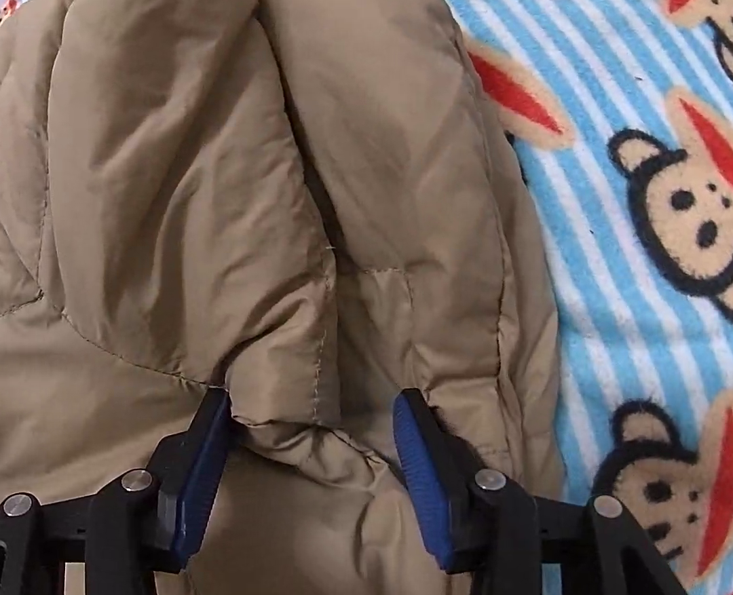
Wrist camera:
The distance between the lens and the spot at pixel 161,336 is 10.1 centimetres.
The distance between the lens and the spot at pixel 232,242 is 9.9 centimetres.
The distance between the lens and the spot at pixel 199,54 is 8.9 centimetres.
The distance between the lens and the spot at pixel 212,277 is 10.0 centimetres.
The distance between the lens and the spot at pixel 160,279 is 9.7 centimetres.
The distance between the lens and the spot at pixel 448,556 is 6.3 centimetres.
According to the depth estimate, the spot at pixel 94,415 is 9.5 centimetres from the camera.
